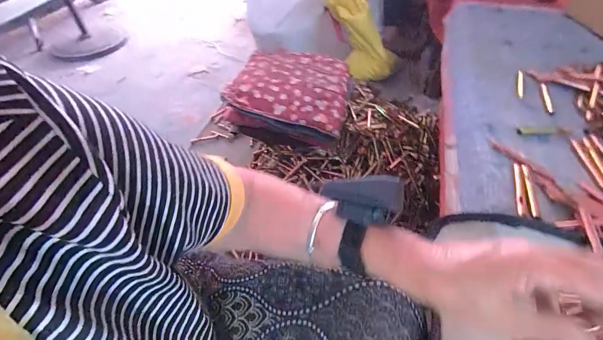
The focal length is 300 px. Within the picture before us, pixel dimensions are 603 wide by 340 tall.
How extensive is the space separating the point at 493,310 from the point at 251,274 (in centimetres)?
26.1

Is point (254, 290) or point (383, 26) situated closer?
point (254, 290)

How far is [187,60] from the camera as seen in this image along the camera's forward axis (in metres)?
1.737

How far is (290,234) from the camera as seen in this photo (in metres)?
0.313

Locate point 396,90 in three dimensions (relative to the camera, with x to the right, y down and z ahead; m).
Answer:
(0.427, -0.357, 1.369)

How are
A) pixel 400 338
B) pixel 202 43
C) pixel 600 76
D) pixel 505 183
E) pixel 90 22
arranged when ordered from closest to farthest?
1. pixel 400 338
2. pixel 505 183
3. pixel 600 76
4. pixel 202 43
5. pixel 90 22

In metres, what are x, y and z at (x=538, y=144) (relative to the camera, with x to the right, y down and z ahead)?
(0.355, -0.037, 0.455)

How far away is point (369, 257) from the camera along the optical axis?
255 mm

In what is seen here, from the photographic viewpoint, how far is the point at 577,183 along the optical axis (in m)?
0.390

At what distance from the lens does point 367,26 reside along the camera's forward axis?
4.449 ft

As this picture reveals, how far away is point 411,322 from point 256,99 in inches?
25.35

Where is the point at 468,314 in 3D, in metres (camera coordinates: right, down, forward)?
(0.122, 0.105, 0.222)

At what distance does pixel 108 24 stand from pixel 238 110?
5.594ft

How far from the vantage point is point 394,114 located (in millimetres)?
940

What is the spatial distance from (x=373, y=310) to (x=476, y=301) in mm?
116

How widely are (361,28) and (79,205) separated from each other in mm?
1444

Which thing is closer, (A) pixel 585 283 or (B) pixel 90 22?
(A) pixel 585 283

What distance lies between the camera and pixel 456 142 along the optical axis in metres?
0.493

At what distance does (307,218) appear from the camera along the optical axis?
302 millimetres

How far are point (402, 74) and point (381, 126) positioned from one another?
0.606 meters

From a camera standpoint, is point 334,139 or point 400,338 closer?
point 400,338

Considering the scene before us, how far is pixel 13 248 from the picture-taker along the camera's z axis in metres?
0.154

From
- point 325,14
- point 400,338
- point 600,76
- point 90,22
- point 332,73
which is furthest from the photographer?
point 90,22
